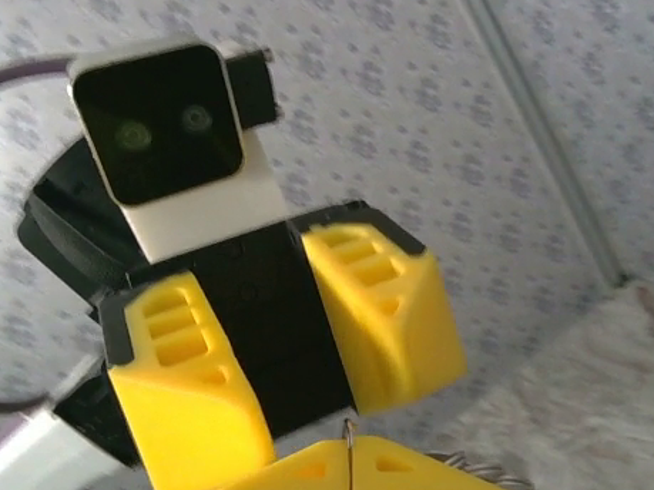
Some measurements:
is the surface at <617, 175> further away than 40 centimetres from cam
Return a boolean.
true
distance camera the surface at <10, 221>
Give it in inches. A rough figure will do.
28
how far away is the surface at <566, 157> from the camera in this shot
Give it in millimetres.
833
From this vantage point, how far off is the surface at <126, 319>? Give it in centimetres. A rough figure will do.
14
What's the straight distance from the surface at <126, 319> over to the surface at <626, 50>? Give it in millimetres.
641
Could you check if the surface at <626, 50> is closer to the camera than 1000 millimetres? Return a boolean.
true
